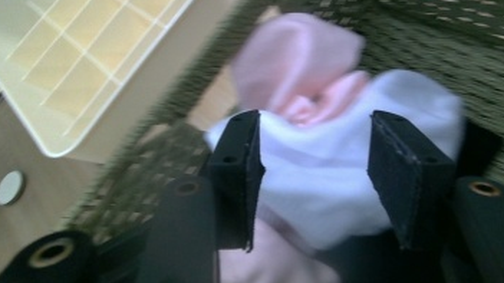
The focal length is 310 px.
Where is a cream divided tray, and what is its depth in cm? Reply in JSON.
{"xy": [104, 12], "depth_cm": 34.3}
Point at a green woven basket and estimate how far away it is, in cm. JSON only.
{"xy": [471, 13], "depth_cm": 20.6}
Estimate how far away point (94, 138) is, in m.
0.223
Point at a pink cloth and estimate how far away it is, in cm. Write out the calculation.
Position in the image: (296, 79)
Endpoints: (240, 51), (364, 87)
Apparent size = sqrt((364 - 240)^2 + (87 - 51)^2) = 129 px
Actual size ≈ 6.9 cm
Distance = focal length * actual size / apparent size = 310 * 6.9 / 129 = 16.6 cm
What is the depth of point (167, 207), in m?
0.064
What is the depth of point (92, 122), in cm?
21.7
